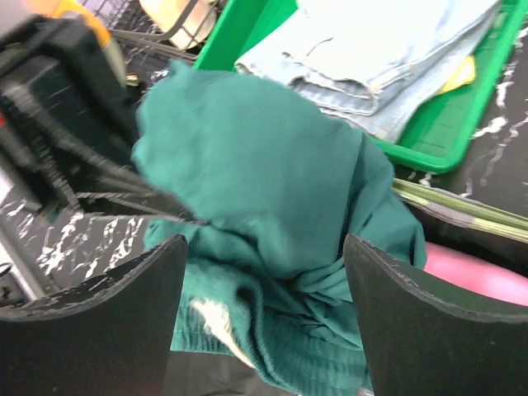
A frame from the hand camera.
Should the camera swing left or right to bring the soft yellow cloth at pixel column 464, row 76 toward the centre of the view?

right

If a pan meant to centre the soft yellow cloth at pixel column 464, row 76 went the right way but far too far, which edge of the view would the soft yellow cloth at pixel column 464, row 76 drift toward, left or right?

left

